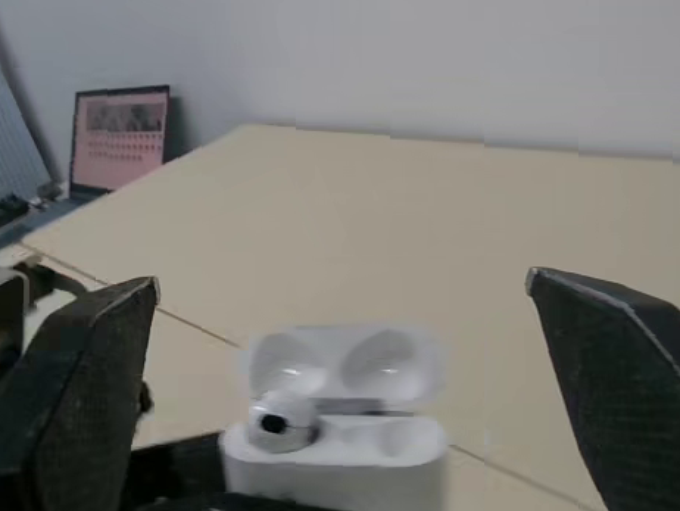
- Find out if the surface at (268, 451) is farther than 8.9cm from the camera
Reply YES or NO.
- YES.
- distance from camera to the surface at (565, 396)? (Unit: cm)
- About 9.4cm.
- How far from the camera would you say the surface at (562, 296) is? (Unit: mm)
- About 93mm.
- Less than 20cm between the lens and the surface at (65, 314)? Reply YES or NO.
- YES.
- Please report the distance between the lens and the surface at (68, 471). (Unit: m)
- About 0.063m.
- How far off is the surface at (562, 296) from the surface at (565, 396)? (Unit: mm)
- About 16mm.
